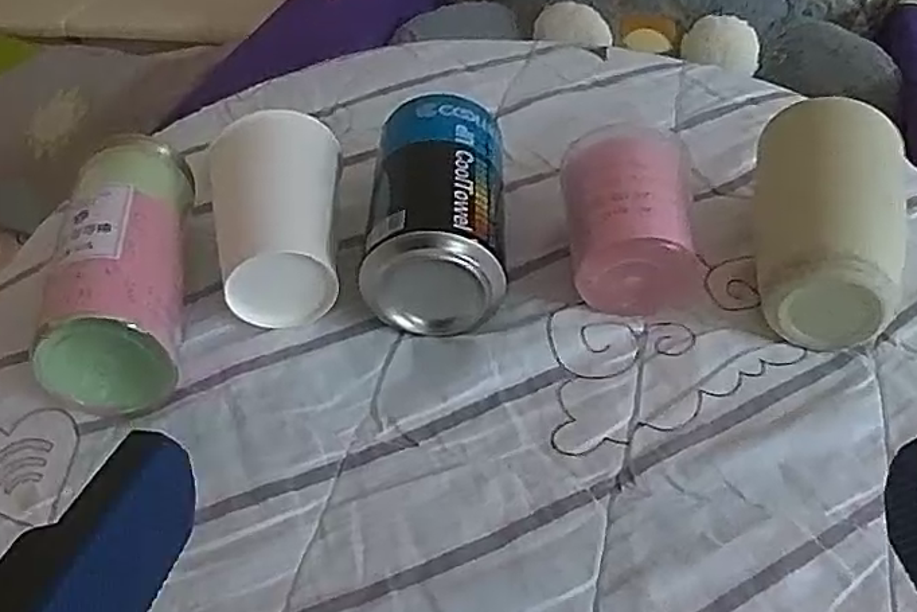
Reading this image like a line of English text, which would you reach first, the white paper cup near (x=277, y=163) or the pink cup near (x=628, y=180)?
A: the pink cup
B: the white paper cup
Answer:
B
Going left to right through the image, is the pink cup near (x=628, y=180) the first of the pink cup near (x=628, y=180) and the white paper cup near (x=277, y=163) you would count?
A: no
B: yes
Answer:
A
